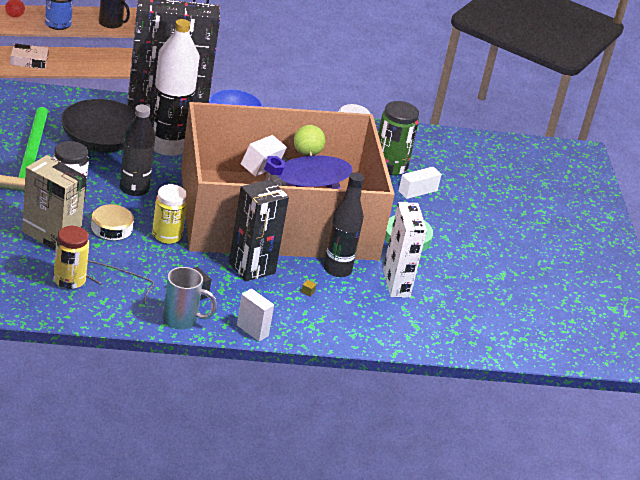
Query: What's the distance from my viewpoint to the mug near (185, 298)?
Result: In camera coordinates, the mug near (185, 298) has a depth of 307 cm.
Query: Report the depth value at the plate near (315, 171).
Result: Measured from the camera, the plate near (315, 171) is 342 cm away.
Query: So which is further, the nut near (274, 165) or point (514, 63)?
Result: As for the nut near (274, 165) and point (514, 63), the farther away is point (514, 63).
Query: Give the depth of the can near (112, 222) relative to the camera.
Result: The z-distance from the camera to the can near (112, 222) is 329 cm.
Query: What's the distance to point (175, 152) from the camera position?
Result: Point (175, 152) sits 358 cm from the camera.
Query: Straight-line distance, the can near (112, 222) to the plate near (315, 171)?
Result: From the can near (112, 222) to the plate near (315, 171) it is 44 cm.
Query: How far off is point (349, 130) from whoever took this picture?
Result: The camera is separated from point (349, 130) by 354 cm.
Query: How far into the scene is point (260, 151), counting from the camera?
Result: Point (260, 151) has a depth from the camera of 340 cm.
